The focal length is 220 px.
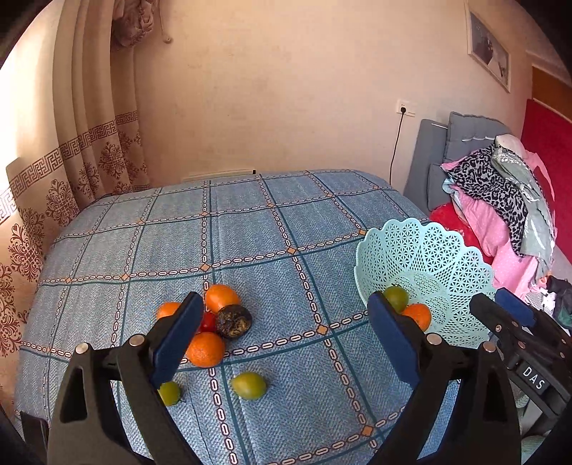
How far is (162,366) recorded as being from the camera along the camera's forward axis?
6.1cm

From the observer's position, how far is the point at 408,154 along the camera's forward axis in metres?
1.323

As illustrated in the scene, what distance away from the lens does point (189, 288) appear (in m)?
0.266

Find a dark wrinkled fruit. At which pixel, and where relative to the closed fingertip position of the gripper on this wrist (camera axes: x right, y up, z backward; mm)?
[233,320], offset (-50, -50, -73)

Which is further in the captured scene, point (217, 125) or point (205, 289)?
point (217, 125)

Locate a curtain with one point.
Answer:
(71, 161)

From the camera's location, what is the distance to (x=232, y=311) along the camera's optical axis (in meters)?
0.207

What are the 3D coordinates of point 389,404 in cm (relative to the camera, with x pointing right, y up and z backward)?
(10.9, -17.5, -15.6)

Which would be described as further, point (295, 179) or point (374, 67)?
point (374, 67)

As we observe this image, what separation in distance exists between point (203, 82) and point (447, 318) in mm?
1185

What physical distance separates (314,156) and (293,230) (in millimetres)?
959

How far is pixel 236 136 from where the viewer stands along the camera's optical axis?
1027 millimetres

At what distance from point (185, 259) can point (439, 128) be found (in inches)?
65.84

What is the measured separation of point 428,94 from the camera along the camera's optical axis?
104.4cm

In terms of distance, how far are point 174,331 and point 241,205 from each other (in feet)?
1.186

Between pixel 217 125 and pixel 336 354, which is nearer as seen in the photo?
pixel 336 354

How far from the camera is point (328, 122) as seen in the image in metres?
1.090

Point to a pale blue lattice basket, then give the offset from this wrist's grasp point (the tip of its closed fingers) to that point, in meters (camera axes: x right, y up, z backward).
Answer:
(447, 250), offset (0.256, 0.010, -0.143)

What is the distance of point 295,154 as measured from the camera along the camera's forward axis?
1.163 meters

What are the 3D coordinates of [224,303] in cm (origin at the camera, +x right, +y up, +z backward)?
(-6.4, -7.4, -22.4)
